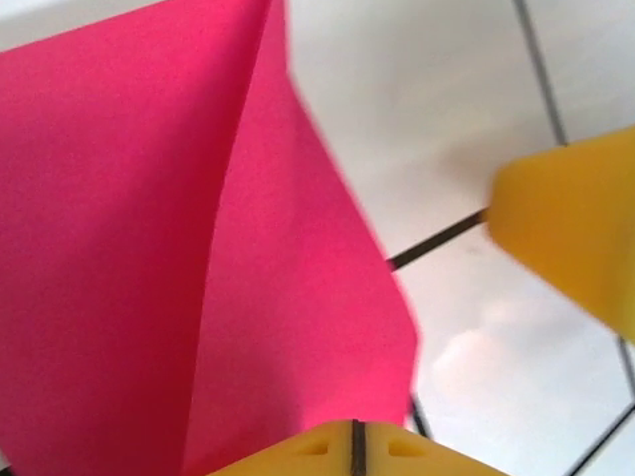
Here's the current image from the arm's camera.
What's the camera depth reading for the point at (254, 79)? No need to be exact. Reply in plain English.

13 cm or so.

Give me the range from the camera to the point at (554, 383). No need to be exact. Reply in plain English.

Looks like 18 cm.

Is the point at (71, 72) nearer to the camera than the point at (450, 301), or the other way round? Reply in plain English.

The point at (71, 72) is closer to the camera.

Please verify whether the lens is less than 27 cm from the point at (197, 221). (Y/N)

Y

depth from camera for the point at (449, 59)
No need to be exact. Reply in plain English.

About 16 cm from the camera.

